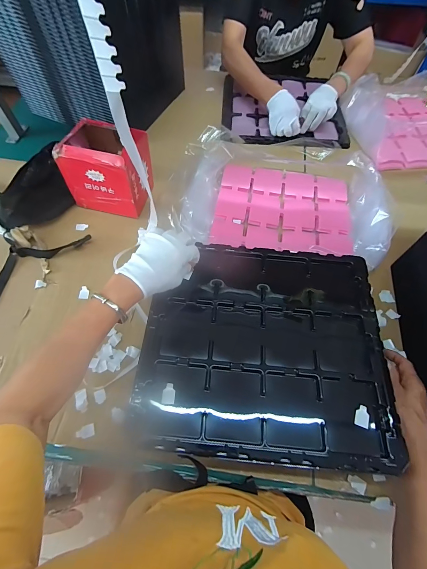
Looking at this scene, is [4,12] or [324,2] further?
[324,2]

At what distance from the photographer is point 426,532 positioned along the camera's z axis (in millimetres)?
329

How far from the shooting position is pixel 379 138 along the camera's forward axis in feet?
2.257

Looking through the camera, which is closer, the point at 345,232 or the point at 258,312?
the point at 258,312

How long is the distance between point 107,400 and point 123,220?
0.386 m

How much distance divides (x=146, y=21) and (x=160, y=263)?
63.5 cm

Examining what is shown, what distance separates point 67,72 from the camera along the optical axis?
66.3 centimetres

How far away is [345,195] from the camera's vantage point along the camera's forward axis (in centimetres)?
67.1

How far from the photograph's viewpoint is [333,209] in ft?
2.139

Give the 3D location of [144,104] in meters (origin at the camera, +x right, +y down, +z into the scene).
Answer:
(-0.192, -0.501, 0.773)

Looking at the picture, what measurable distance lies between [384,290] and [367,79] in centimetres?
60.0

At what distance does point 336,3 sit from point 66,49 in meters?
0.758

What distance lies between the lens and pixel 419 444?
14.67 inches

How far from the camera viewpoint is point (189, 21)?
1.499 metres

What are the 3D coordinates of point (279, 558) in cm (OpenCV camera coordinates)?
(5.6, 23.2, 23.4)

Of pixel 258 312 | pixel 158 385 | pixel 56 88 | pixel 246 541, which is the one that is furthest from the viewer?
pixel 56 88

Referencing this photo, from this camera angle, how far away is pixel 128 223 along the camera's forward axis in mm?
636

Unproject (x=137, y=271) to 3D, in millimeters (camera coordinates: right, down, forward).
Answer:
(-109, -19, 398)

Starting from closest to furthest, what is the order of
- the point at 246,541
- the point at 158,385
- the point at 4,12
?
the point at 246,541
the point at 158,385
the point at 4,12

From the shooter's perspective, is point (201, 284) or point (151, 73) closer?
point (201, 284)

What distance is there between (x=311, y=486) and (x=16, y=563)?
371mm

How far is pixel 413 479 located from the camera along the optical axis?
0.360 meters

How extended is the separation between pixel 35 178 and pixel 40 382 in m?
0.558
